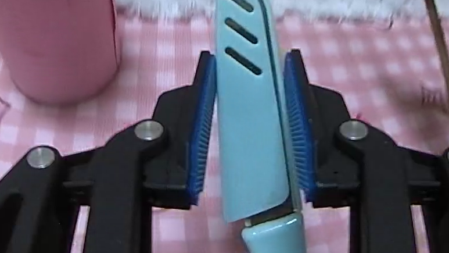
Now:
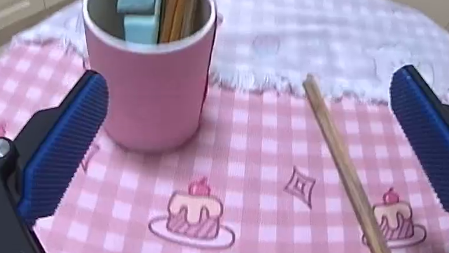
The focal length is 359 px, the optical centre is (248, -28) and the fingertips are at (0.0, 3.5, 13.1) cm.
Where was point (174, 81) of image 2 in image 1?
out of view
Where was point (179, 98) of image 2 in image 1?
[76, 23]
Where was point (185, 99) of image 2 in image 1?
[85, 25]
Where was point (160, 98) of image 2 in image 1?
[52, 22]
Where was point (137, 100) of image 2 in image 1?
[27, 29]
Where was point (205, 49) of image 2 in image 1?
out of view
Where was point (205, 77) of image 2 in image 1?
out of view
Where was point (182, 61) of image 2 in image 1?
out of view
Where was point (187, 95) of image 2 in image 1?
[87, 19]
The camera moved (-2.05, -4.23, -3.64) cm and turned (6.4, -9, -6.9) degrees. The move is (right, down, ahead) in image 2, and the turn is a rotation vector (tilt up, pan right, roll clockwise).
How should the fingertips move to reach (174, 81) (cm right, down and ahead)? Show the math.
Match in image 1: out of view, so can't triangulate
Estimated depth ≈ 19.3 cm
Right of the camera ≈ -4.2 cm
Down from the camera ≈ 6.2 cm
From the fingertips = (right, down, depth) − fingertips = (-4.2, 6.2, 19.3) − (0.0, 3.5, 13.1) = (-4.2, 2.7, 6.2) cm
Between the fingers? no
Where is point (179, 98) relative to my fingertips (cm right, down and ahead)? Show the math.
Match in image 1: (76, 23)
Lens distortion: too large to triangulate
Estimated depth ≈ 20.5 cm
Right of the camera ≈ -4.2 cm
Down from the camera ≈ 7.6 cm
From the fingertips = (right, down, depth) − fingertips = (-4.2, 7.6, 20.5) − (0.0, 3.5, 13.1) = (-4.2, 4.1, 7.4) cm
Between the fingers? no
